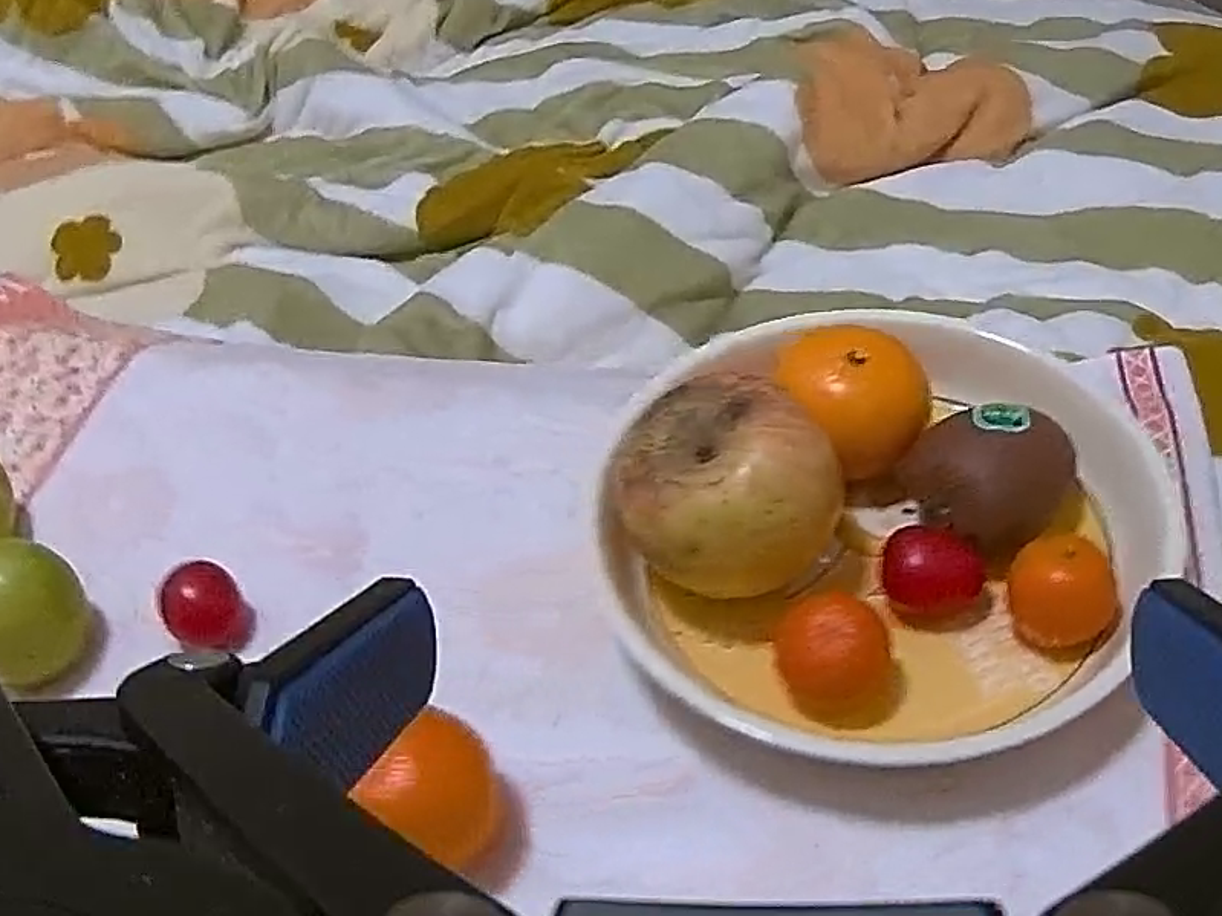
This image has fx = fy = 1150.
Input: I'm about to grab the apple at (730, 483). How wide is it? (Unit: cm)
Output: 6.8 centimetres
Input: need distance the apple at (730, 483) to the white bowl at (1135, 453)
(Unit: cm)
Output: 15.0 centimetres
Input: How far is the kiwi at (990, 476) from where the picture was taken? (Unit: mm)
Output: 369 millimetres
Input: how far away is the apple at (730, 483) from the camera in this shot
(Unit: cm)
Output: 33.6 centimetres
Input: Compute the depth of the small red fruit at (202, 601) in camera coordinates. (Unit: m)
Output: 0.347 metres
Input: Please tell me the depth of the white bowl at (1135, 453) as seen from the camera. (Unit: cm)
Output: 38.9 centimetres
